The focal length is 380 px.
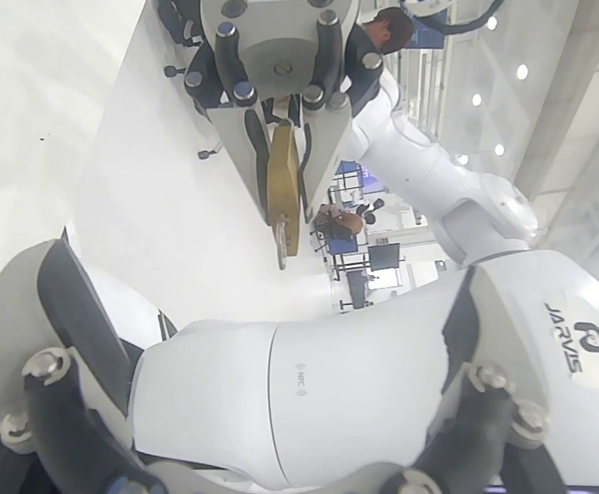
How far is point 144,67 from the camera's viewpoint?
1753 mm

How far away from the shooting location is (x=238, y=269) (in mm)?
2733

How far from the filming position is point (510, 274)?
0.432m

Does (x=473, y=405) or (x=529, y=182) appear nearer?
(x=473, y=405)

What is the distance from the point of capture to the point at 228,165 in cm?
276.9

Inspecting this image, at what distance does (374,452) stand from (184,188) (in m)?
1.854

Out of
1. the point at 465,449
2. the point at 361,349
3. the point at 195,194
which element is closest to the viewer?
the point at 465,449

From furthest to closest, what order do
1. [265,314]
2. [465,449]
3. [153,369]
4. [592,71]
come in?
[592,71] → [265,314] → [153,369] → [465,449]

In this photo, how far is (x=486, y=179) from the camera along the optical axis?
22.11 inches

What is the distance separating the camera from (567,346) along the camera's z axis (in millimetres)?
358

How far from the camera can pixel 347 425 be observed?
420mm

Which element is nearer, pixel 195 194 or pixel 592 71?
pixel 195 194

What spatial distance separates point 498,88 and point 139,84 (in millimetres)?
5134

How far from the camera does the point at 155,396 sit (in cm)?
47.1

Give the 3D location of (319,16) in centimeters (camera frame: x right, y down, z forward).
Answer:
(0.8, -9.5, 15.4)

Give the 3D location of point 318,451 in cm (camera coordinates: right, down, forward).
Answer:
(2.2, 23.5, 42.6)

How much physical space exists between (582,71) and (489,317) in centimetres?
522.9

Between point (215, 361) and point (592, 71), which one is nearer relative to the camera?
point (215, 361)

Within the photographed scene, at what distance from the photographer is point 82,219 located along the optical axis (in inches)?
48.62

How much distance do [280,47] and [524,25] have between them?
221.06 inches

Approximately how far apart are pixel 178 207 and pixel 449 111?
5163 millimetres

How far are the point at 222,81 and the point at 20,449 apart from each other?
0.453ft

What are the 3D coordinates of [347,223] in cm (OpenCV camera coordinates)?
(70.8, -35.6, 562.6)
